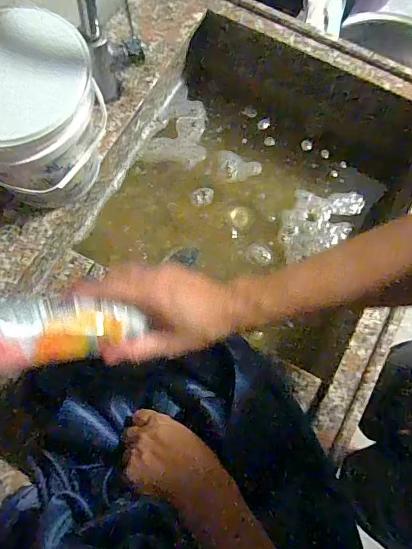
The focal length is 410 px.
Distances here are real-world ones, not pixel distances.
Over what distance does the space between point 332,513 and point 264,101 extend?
639 millimetres

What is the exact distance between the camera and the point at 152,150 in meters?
0.728

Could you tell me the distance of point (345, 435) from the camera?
514mm

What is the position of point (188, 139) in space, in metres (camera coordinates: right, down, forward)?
(-0.037, -0.254, 0.743)

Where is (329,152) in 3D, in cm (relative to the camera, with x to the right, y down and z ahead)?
(21.8, -22.5, 74.8)

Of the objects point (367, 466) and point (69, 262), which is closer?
point (367, 466)

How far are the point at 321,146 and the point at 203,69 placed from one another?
0.256 m

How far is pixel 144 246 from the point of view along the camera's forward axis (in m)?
0.744

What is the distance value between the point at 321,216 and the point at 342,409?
33.7cm

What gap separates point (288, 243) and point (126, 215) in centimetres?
30.3

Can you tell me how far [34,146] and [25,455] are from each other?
37.3 centimetres

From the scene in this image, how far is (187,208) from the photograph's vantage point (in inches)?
30.19

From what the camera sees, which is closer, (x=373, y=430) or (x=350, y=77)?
(x=373, y=430)

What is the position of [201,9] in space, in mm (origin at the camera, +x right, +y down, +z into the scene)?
(-12, -449, 666)

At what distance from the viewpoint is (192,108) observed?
2.464 ft

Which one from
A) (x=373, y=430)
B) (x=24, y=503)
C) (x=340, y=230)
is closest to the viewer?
(x=24, y=503)

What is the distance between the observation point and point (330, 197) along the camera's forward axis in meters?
0.734

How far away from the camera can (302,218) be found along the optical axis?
72.9 cm

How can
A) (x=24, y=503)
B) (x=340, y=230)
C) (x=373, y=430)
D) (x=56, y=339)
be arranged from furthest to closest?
1. (x=340, y=230)
2. (x=373, y=430)
3. (x=24, y=503)
4. (x=56, y=339)

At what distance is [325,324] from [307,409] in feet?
0.475

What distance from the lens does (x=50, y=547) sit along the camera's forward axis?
0.409m

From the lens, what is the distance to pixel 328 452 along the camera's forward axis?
504mm

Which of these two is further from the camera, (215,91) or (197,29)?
(215,91)
